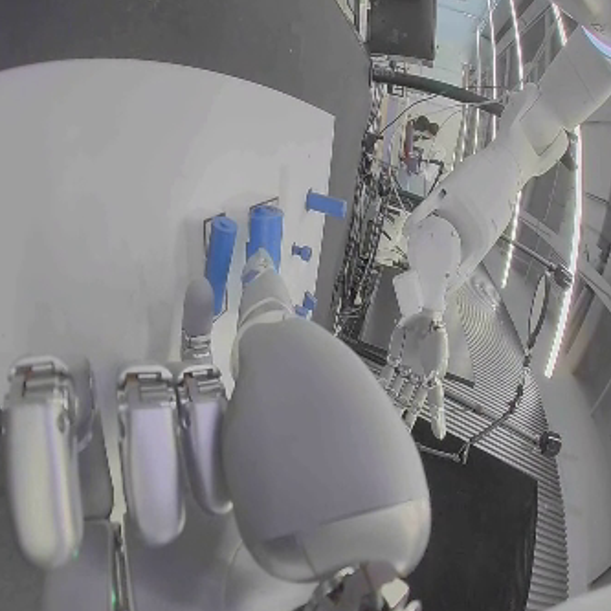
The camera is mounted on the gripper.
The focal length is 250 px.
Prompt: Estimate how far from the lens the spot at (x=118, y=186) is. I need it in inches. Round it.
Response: It's roughly 3in from the lens.

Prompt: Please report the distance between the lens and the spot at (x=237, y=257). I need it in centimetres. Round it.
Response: About 17cm from the camera.

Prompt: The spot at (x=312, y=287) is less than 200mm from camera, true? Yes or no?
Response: no

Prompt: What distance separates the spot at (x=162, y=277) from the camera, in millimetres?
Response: It's about 113mm away.

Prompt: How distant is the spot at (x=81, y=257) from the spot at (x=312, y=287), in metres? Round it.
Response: 0.34m or so.

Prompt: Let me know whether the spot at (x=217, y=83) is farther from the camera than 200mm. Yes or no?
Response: no

